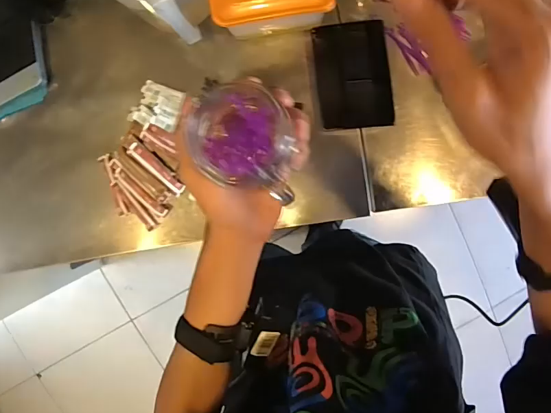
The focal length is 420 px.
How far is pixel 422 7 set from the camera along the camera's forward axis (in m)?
0.159

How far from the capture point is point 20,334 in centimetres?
148.2

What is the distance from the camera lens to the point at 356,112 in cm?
59.5

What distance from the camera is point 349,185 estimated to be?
615 mm

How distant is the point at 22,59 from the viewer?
1.911 ft

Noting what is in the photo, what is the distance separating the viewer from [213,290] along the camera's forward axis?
0.336 meters

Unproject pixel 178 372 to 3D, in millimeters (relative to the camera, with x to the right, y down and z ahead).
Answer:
(-89, 148, 353)

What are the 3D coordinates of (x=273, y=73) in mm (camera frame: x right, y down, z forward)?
(-4, -198, 605)

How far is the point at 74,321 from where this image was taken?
4.814 ft

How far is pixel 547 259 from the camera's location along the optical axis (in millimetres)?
243

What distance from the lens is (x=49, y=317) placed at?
4.752ft
